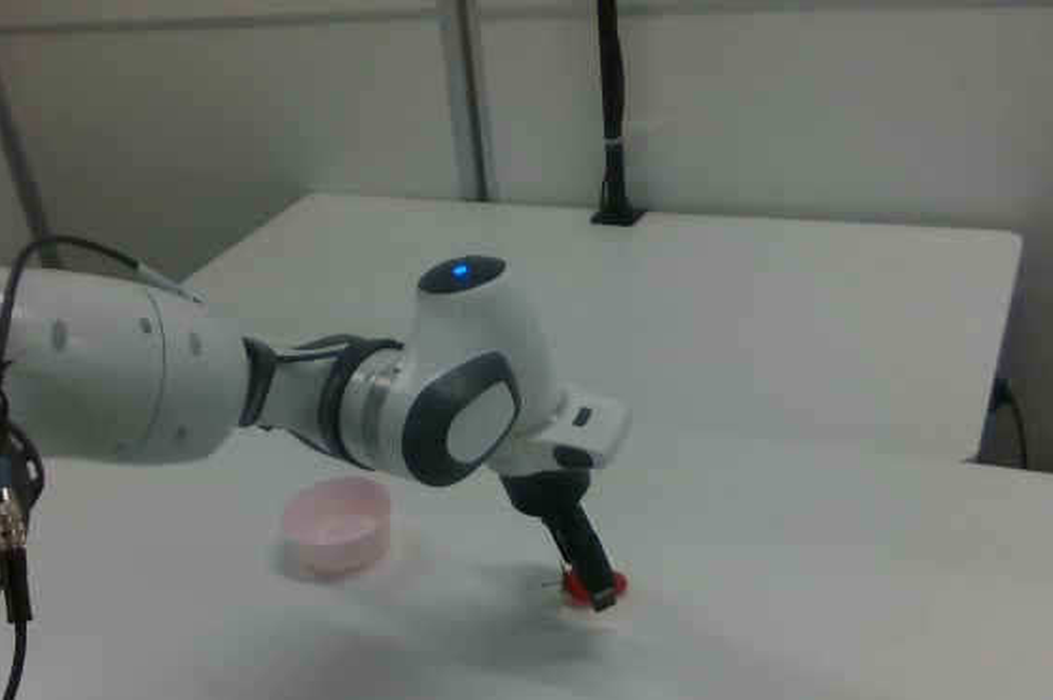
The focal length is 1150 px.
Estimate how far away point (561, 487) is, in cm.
96.1
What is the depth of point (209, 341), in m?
0.676
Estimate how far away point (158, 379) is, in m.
0.654
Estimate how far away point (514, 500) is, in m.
0.983
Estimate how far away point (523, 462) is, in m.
0.932
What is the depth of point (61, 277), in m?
0.641
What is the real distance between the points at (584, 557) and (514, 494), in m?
0.079
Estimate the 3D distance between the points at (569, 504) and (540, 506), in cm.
2.4
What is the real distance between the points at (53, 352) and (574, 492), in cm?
48.5
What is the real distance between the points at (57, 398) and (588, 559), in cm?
49.2
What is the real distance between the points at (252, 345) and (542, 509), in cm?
28.7
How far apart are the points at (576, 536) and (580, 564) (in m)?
0.024
